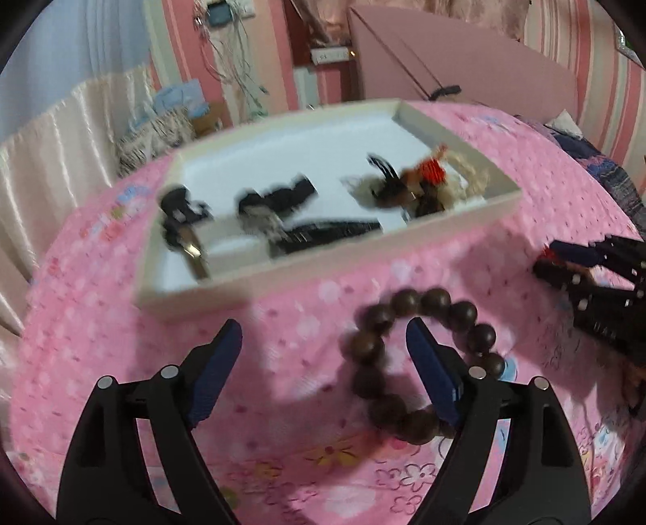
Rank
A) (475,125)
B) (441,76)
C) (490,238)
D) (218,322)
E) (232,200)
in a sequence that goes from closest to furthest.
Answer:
1. (218,322)
2. (490,238)
3. (232,200)
4. (475,125)
5. (441,76)

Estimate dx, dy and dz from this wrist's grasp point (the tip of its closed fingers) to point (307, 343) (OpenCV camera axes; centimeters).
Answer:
(-0.9, 1.6, 1.1)

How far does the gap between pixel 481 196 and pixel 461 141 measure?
0.240 ft

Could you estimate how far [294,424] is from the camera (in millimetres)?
112

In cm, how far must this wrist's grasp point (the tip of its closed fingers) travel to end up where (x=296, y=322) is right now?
2.7

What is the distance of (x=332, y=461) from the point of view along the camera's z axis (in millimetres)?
97

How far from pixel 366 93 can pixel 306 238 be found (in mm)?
905

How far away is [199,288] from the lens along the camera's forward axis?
0.139 m

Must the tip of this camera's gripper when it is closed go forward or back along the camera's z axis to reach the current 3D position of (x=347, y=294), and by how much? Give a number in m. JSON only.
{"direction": "forward", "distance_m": 0.030}

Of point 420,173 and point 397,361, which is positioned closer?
point 397,361

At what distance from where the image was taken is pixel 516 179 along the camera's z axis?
22.2 cm

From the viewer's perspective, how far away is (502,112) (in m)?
0.393

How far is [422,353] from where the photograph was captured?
0.291 feet

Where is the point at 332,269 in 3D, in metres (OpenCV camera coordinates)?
(0.007, 0.007, 0.162)

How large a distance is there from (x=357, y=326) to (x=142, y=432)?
167 mm

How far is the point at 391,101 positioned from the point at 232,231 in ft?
0.997

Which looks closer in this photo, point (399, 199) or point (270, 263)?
point (270, 263)

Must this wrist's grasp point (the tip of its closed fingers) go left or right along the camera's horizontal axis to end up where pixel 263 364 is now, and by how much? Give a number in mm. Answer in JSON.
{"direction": "left", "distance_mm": 35}

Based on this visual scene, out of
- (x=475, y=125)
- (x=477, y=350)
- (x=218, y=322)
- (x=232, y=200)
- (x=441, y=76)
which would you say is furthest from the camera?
(x=441, y=76)

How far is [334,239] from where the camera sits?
15.7 centimetres

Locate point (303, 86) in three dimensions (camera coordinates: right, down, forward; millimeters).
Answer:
(-81, -707, 850)

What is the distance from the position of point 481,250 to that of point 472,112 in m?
0.363

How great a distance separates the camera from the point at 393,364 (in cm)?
12.8

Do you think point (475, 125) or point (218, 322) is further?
point (475, 125)

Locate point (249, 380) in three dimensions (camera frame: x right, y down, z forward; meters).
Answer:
(-0.043, 0.072, 0.129)

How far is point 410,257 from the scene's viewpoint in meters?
0.173

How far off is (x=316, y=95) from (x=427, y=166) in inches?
36.85
